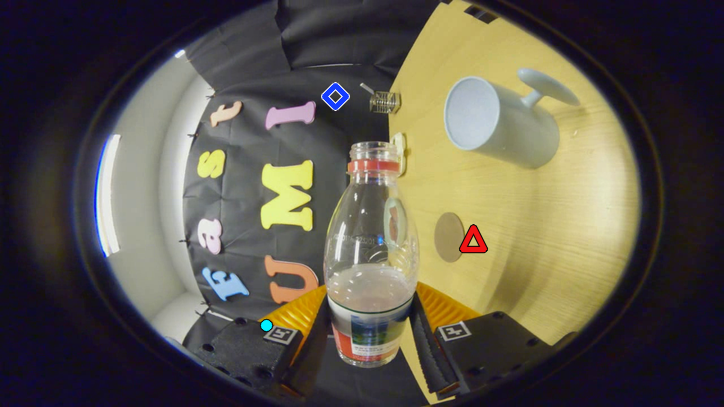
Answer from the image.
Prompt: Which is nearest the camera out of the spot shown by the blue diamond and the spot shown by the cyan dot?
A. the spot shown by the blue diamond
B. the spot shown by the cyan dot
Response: B. the spot shown by the cyan dot

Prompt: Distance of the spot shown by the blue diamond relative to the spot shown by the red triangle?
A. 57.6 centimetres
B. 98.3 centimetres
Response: B. 98.3 centimetres

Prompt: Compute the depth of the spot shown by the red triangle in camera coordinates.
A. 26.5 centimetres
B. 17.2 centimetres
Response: A. 26.5 centimetres

